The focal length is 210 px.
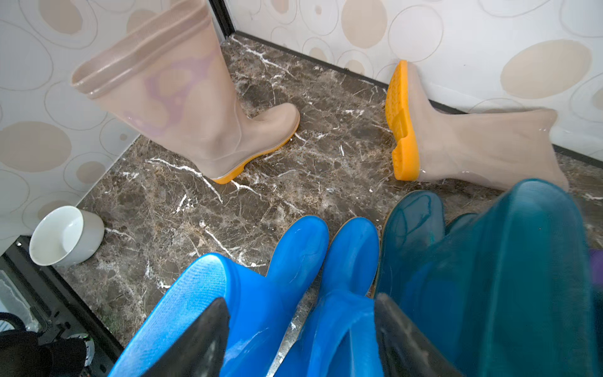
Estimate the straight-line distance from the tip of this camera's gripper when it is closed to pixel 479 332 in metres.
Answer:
0.10

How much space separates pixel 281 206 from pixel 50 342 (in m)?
0.46

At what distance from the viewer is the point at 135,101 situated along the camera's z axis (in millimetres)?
255

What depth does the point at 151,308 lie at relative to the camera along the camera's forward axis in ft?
1.28

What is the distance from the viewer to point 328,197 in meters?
0.43

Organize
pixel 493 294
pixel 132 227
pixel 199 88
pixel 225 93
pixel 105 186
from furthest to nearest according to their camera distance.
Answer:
pixel 105 186
pixel 132 227
pixel 225 93
pixel 199 88
pixel 493 294

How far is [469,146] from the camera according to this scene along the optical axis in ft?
1.25

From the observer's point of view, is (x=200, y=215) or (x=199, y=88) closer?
(x=199, y=88)

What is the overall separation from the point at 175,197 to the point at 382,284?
44.6 centimetres

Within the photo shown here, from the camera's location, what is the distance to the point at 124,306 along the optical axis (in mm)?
398

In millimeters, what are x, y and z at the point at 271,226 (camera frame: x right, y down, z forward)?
(-57, 72, 421)

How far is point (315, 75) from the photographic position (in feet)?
1.80

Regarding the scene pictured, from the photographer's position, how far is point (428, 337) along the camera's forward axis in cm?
15.4

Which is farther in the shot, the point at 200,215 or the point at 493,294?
the point at 200,215

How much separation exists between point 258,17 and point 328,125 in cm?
38.2

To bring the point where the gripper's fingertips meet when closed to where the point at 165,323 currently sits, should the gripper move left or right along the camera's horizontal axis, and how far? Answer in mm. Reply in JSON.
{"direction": "left", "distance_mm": 83}

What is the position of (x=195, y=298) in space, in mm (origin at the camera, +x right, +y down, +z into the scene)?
(-65, 65, 131)

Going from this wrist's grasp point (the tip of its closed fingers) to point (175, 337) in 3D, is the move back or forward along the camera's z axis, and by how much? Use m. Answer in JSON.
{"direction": "forward", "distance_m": 0.032}

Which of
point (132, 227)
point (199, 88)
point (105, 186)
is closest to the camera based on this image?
point (199, 88)

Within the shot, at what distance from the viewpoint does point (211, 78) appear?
0.30m

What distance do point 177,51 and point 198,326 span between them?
0.29m

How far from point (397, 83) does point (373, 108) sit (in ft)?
0.27

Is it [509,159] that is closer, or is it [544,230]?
[544,230]

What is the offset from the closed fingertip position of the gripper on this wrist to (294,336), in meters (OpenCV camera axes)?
(-0.010, 0.179, 0.251)

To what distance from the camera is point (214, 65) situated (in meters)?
0.29

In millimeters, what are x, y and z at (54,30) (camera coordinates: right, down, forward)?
(-460, -273, 393)

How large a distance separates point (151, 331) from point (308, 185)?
34.4 centimetres
